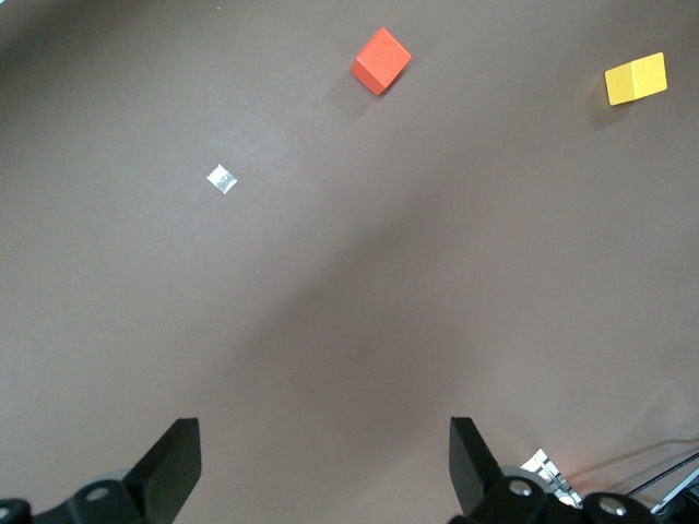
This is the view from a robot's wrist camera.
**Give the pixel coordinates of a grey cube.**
Grey cube not visible.

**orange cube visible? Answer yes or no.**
Yes.

